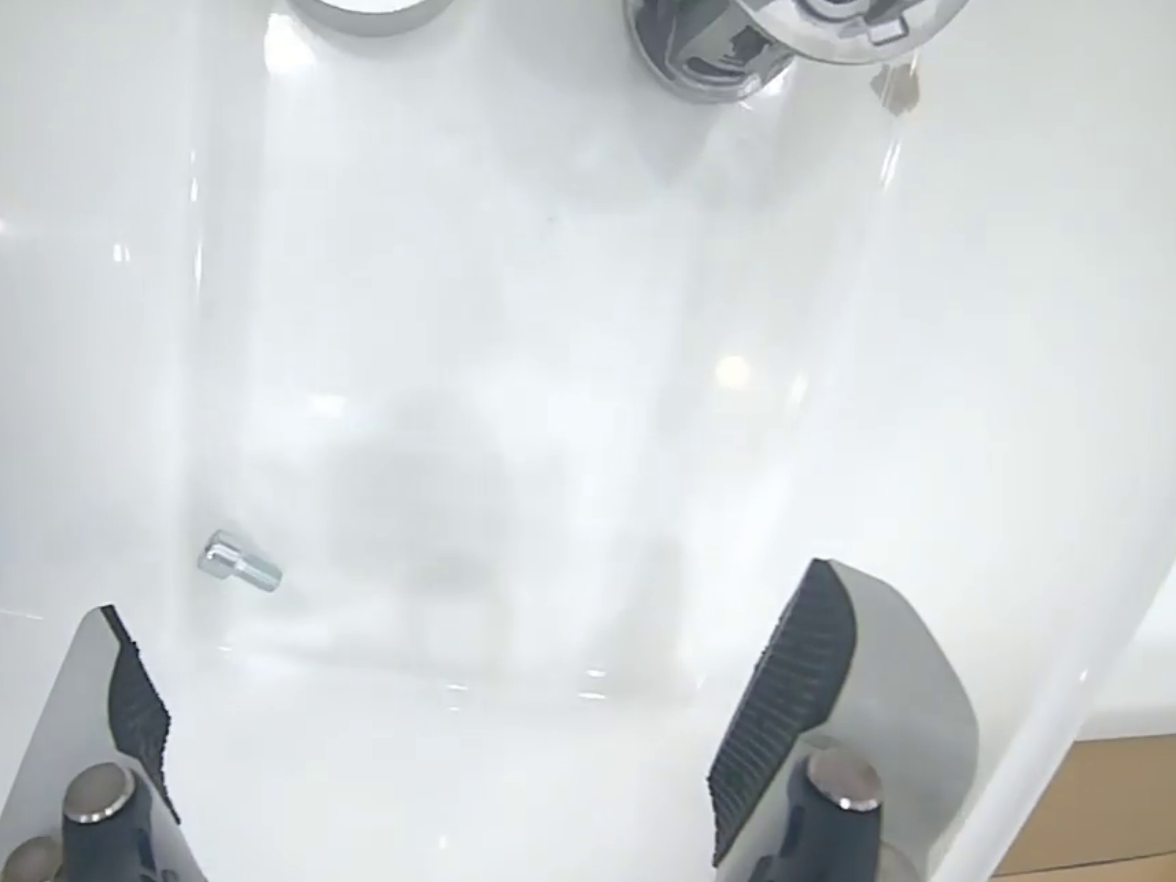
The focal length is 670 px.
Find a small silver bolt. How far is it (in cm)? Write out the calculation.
Pixel: (239, 561)
Opposite edges: (204, 544), (278, 587)
Apparent span = √((278 − 204)² + (587 − 544)²) = 86 px
Real span ≈ 2.4 cm
Distance from the camera = focal length × real span / apparent span = 670 × 2.4 / 86 = 18.7 cm
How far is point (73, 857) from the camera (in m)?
0.07
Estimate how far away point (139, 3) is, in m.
0.14
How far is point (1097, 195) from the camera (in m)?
0.18
